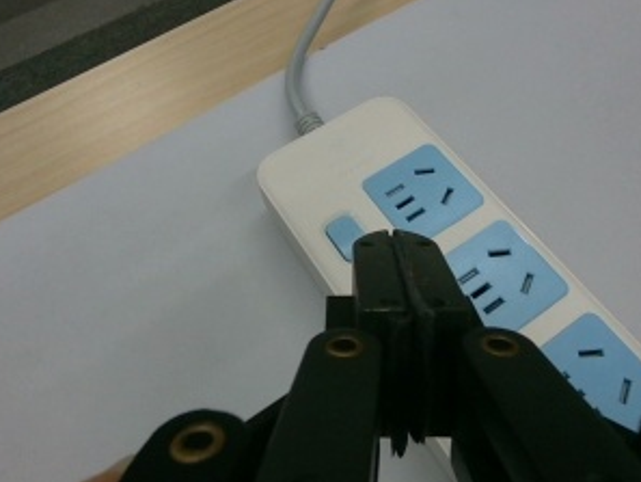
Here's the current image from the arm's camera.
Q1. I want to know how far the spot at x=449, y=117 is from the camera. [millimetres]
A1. ~226 millimetres

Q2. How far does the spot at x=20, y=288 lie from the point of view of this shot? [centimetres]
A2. ~20.9 centimetres

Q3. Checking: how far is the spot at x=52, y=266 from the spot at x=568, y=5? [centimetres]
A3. ~29.7 centimetres

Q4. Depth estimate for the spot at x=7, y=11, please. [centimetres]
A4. ~138.3 centimetres

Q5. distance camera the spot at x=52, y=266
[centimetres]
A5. ~21.2 centimetres

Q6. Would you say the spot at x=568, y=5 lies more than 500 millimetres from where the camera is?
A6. nope

